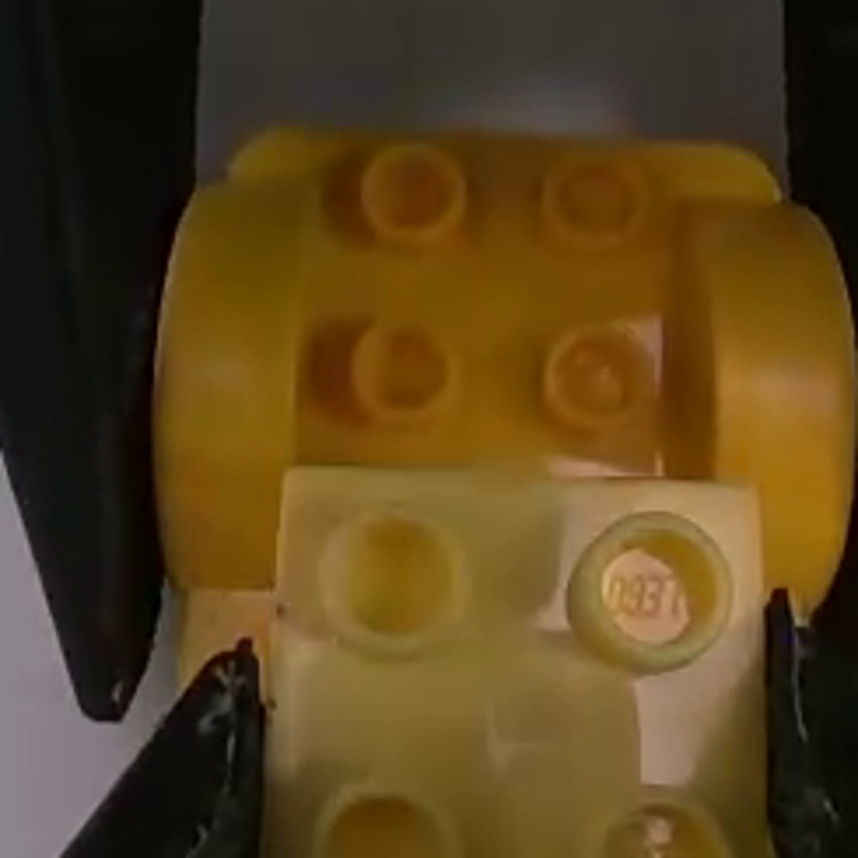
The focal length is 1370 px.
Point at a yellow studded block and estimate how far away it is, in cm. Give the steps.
Position in the image: (506, 302)
Edge pixels: (157, 406), (847, 340)
Size in the image = sqrt((847 - 157)^2 + (406 - 340)^2) = 693 px
True size: about 5.3 cm
Depth = focal length * true size / size in the image = 1370 * 5.3 / 693 = 10.5 cm
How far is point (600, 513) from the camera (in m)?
0.093
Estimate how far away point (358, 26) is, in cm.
15.2
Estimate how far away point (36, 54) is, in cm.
8.7
